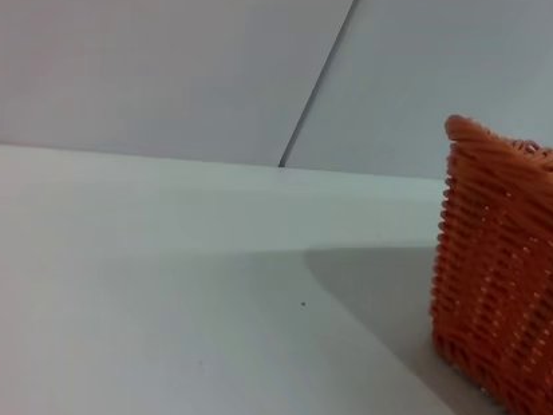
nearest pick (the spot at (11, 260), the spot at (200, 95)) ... spot at (11, 260)
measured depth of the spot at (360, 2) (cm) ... 45
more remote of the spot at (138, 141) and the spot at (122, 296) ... spot at (138, 141)
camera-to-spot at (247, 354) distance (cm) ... 30
